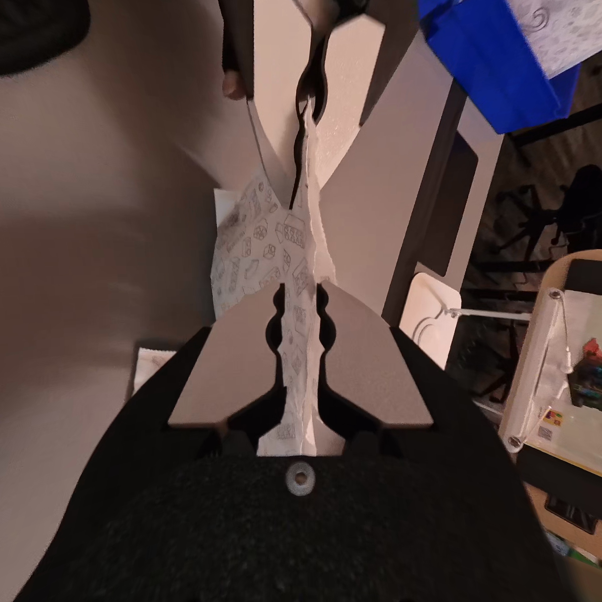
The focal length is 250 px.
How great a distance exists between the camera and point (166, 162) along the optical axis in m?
0.243

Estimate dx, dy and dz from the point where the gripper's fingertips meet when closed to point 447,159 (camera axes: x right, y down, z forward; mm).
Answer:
(264, -247, 310)

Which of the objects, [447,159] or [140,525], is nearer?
[140,525]

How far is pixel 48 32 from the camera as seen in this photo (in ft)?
0.609

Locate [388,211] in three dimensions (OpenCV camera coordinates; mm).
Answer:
(138, -141, 396)

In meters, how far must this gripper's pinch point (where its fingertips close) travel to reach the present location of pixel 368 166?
0.306

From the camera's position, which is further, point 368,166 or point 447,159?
point 447,159

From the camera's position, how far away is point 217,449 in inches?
2.52

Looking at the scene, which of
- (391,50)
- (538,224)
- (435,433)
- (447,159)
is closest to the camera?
(435,433)

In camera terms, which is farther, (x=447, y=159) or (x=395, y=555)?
(x=447, y=159)

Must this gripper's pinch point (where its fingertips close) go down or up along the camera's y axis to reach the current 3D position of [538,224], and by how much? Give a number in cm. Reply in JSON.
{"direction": "up", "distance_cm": 55.2}

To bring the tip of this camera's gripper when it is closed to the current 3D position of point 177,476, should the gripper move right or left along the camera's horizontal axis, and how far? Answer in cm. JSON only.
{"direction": "left", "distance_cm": 2.4}

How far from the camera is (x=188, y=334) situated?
26.9 cm

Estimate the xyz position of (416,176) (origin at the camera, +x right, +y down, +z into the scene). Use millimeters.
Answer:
(192, -206, 419)

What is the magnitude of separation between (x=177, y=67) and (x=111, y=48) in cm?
5.1

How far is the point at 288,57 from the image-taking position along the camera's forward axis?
11.7 centimetres

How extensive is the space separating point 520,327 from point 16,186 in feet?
10.258

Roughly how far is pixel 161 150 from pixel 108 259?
11.4 centimetres

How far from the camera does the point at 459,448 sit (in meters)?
0.058

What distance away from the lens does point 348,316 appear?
100 millimetres

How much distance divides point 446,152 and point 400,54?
16.15 inches

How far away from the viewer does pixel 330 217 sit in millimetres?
343

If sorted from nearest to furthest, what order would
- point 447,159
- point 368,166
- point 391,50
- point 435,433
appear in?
1. point 435,433
2. point 391,50
3. point 368,166
4. point 447,159

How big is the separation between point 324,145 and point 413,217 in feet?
1.127

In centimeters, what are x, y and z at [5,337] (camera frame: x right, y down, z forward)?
(-23.6, 2.9, 20.1)

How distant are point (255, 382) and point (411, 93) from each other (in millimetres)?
507

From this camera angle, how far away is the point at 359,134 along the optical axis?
0.353 meters
